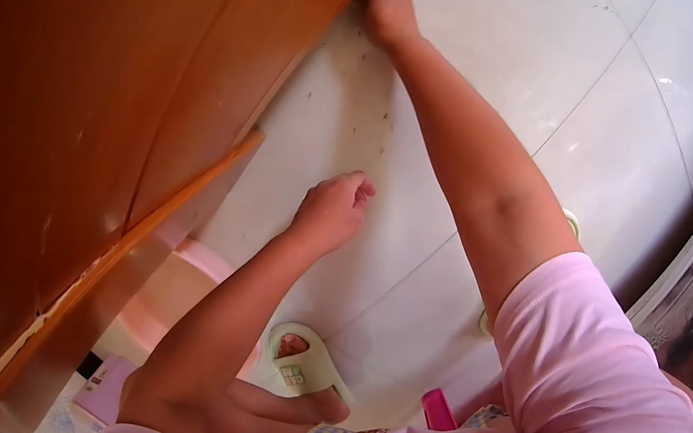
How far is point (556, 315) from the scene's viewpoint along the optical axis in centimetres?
14.8

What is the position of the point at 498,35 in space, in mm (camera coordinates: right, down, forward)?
(204, -239, 348)

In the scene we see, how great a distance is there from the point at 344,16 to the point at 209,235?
1.301ft

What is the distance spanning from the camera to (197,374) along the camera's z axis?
230 millimetres

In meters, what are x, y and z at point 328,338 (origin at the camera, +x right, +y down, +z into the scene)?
(-0.036, 0.239, 0.601)

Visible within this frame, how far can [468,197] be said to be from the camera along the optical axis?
0.791 ft

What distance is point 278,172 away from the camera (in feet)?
1.485

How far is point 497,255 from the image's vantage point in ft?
0.644

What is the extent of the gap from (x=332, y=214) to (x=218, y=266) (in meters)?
0.243

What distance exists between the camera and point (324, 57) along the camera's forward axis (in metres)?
0.380

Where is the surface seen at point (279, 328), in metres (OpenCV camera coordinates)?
(-0.128, 0.217, 0.587)

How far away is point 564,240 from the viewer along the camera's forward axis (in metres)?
0.179

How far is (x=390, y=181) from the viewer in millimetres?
450

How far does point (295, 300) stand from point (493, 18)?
0.551 metres

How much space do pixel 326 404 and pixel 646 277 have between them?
0.716 m

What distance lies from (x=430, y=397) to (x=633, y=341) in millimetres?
674

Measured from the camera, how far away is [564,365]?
13.0 centimetres
